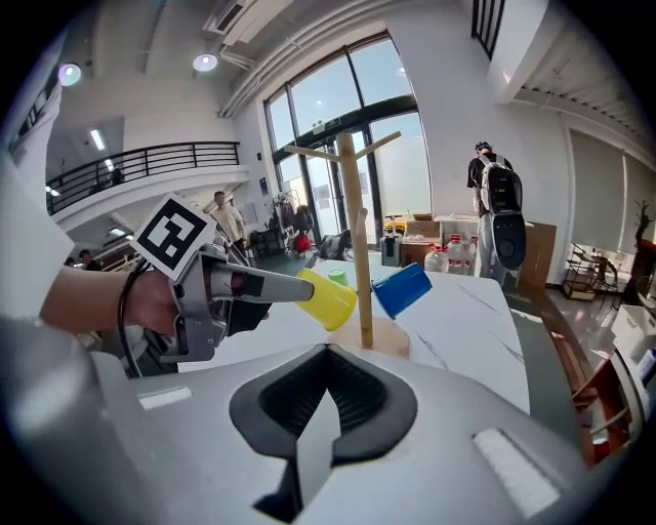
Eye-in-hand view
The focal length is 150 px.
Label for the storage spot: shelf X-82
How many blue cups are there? One blue cup.
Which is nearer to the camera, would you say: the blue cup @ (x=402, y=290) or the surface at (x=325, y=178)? the blue cup @ (x=402, y=290)
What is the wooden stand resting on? It is resting on a white table with a marble-like pattern.
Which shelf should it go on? Shelf X-82
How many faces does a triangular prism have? Five faces
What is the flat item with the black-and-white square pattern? It is a square marker tag with a printed code-like pattern.
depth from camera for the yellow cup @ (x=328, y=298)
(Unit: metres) 0.19 m
